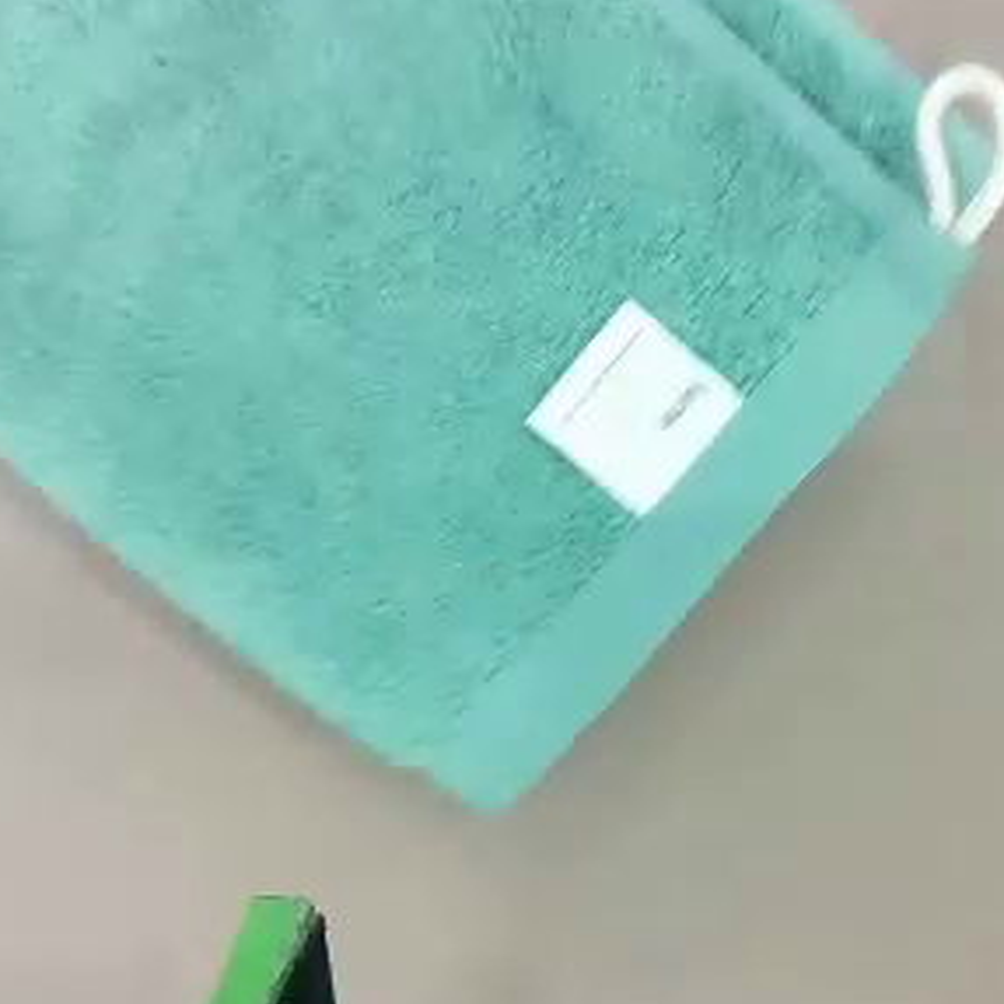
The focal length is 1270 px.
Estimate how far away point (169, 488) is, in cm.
24.3
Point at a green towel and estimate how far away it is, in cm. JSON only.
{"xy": [239, 78], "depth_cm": 22.5}
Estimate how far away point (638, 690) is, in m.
0.274
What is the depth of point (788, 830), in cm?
28.9
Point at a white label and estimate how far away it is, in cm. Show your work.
Pixel: (634, 411)
Opposite edges: (585, 470), (688, 346)
Span in pixels = √((688 − 585)² + (470 − 346)²) = 161 px
Actual span ≈ 3.3 cm
Depth = focal length × actual span / span in pixels = 1270 × 3.3 / 161 = 26.0 cm
